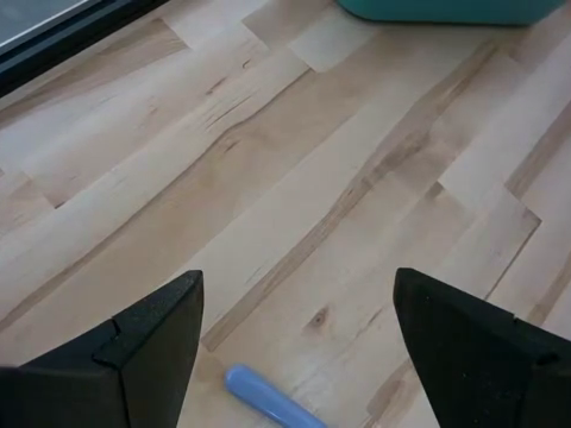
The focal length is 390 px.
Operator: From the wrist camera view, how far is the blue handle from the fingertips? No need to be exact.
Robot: about 16 cm
